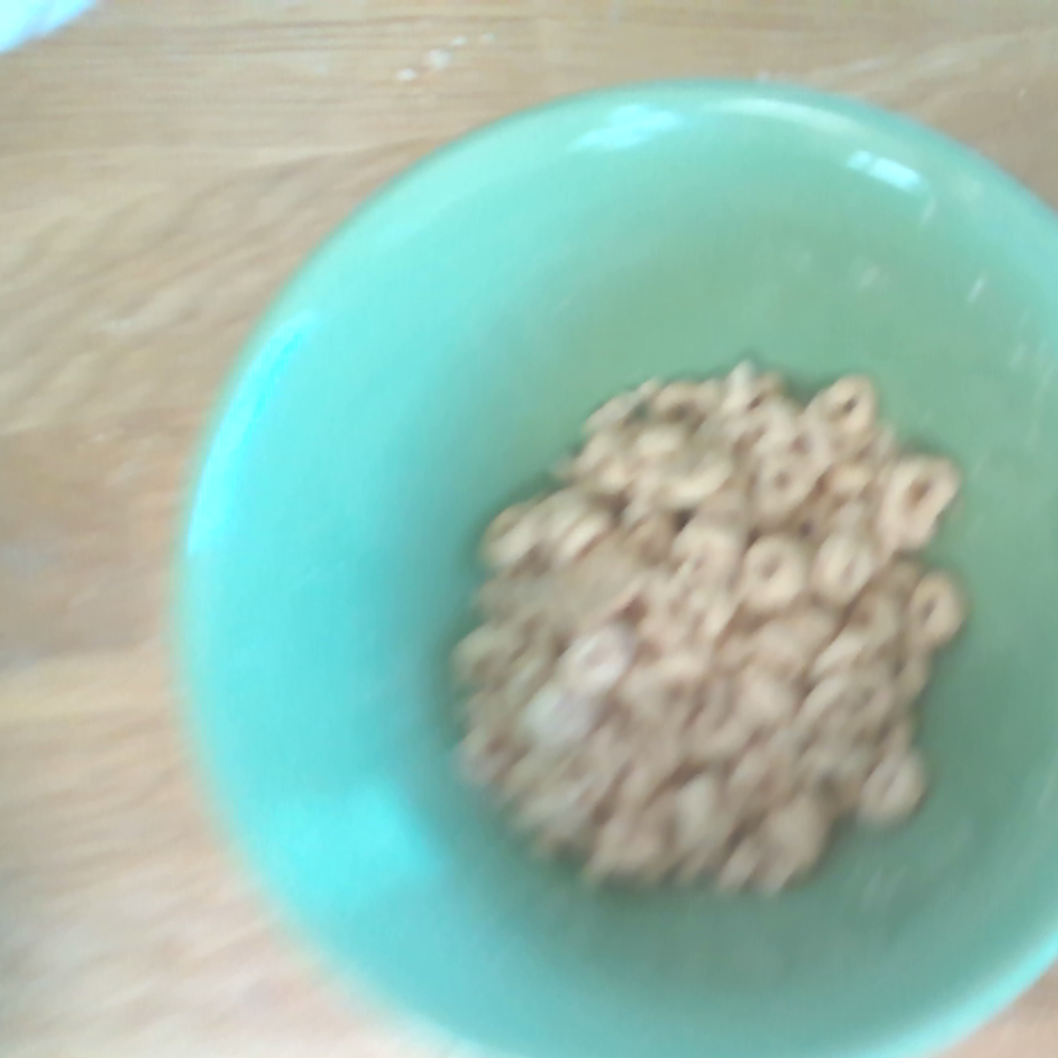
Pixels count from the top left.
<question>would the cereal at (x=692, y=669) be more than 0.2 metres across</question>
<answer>No.</answer>
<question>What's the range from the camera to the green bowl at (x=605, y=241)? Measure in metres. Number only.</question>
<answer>0.248</answer>
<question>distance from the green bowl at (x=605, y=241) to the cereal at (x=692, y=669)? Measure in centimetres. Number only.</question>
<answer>8.2</answer>
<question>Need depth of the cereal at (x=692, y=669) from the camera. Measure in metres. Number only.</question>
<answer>0.267</answer>
